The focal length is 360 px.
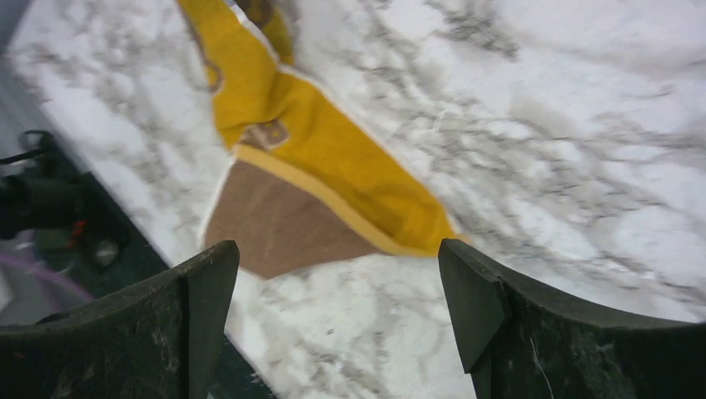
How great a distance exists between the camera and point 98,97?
44.1 cm

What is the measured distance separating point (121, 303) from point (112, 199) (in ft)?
1.404

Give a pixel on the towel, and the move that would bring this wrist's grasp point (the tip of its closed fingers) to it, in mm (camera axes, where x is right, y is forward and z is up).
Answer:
(333, 158), offset (-14, 184, 59)

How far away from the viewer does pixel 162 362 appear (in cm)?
8.8

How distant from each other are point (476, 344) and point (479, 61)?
0.254 m

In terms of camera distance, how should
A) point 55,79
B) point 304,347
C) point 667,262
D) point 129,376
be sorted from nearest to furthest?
point 129,376 → point 667,262 → point 304,347 → point 55,79

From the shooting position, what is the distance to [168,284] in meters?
0.094

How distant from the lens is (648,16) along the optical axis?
0.258 metres

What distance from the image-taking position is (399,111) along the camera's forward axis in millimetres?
318

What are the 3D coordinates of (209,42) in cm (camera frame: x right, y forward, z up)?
(-13.4, 32.7, 14.6)

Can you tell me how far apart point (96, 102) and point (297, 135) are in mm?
292

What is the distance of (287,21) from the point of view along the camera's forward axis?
35.4cm

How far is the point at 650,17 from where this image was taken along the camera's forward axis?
10.12 inches

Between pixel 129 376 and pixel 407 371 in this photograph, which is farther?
pixel 407 371

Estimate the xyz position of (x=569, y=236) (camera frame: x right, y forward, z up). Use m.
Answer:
(0.164, 0.275, -0.027)

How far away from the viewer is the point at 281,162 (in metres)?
0.327

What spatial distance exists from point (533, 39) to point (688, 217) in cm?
17.1

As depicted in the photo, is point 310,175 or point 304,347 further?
point 304,347
